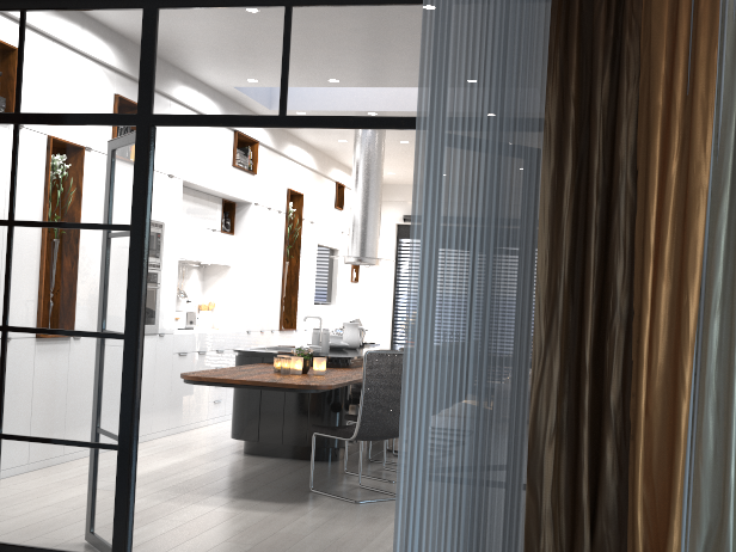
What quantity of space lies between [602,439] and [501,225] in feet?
3.08

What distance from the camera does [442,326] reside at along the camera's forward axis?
14.3ft

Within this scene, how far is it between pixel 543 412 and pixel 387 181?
13195 mm

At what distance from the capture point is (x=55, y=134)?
507 cm

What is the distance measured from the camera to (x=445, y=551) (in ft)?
14.2

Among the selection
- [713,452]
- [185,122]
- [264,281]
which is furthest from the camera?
[264,281]

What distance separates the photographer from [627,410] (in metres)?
4.13

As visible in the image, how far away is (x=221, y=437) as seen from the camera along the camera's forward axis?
9860 mm

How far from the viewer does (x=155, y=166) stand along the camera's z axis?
365 inches

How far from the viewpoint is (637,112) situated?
419 centimetres

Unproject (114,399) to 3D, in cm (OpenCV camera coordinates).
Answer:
(-120, 58, 495)

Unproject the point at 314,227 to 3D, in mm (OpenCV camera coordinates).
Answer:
(-720, -651, 14295)

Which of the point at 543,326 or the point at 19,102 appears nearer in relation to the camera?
the point at 543,326

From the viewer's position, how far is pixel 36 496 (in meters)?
5.02

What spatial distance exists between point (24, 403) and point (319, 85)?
2.08 meters

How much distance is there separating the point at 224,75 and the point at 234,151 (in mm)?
6276

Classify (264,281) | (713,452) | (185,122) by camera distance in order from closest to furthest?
(713,452) < (185,122) < (264,281)

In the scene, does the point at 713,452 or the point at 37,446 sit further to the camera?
the point at 37,446

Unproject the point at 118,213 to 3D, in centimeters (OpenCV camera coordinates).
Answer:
(-118, -30, 499)

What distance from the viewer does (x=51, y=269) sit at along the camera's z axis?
505 centimetres

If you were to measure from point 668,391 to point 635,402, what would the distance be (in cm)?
13

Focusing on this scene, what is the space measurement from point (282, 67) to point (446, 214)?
3.56 ft

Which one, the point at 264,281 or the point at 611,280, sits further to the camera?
the point at 264,281
